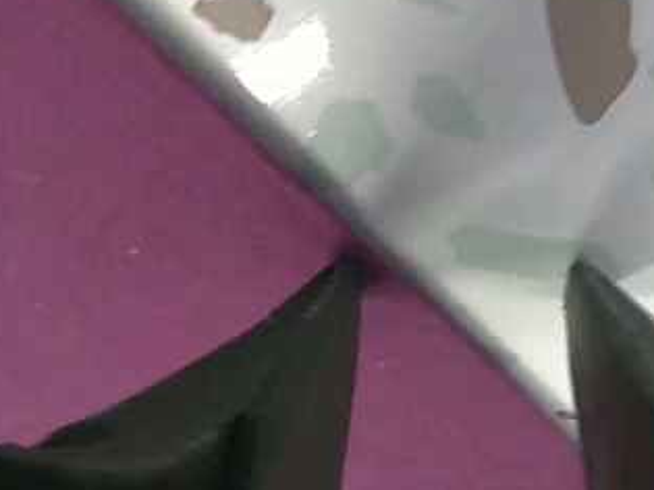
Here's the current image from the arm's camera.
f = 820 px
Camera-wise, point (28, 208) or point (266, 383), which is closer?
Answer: Point (266, 383)
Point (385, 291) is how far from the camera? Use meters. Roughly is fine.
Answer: 0.16 m
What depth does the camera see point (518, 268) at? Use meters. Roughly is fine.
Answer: 0.15 m
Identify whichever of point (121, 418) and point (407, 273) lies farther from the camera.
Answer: Point (407, 273)
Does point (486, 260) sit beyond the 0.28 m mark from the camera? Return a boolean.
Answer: False
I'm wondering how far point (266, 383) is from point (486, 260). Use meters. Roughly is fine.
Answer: 0.06 m
